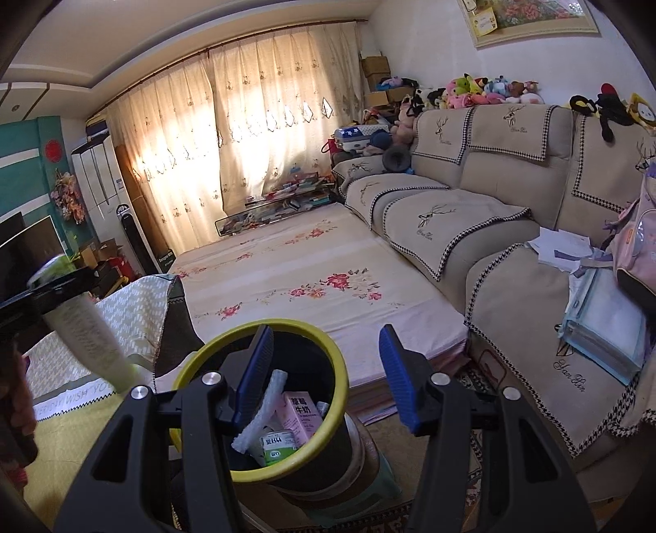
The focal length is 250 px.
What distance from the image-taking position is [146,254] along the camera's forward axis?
82.72 inches

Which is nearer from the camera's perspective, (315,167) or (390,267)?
(390,267)

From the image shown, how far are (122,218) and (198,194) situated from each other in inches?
36.98

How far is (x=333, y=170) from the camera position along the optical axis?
2.124 meters

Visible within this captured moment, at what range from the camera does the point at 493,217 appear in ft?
2.722

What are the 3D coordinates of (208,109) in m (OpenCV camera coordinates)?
(-1.268, -1.718, 2.109)

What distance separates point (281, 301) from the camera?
48.70 inches

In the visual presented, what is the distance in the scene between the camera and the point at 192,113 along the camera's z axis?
6.826 ft

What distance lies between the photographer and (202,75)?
1.880 metres

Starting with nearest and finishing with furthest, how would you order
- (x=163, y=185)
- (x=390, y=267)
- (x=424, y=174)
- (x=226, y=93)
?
(x=390, y=267) → (x=424, y=174) → (x=226, y=93) → (x=163, y=185)

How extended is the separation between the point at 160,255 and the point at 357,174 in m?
2.282

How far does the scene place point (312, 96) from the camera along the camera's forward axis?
7.495 feet

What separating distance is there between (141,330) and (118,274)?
2213mm

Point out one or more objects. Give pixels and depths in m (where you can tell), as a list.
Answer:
- pink carton (301, 414): 0.318 m
- beige sofa (471, 213): 0.896 m
- bin (328, 352): 0.281 m
- stool (373, 490)
- green-and-white carton (276, 443): 0.258 m
- floral-covered platform (295, 270): 1.481 m

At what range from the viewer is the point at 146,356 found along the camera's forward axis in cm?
28.7

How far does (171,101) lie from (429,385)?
3.158m

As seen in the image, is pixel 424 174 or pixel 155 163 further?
pixel 155 163

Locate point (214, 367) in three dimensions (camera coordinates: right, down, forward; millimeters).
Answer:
(-163, 145, 326)
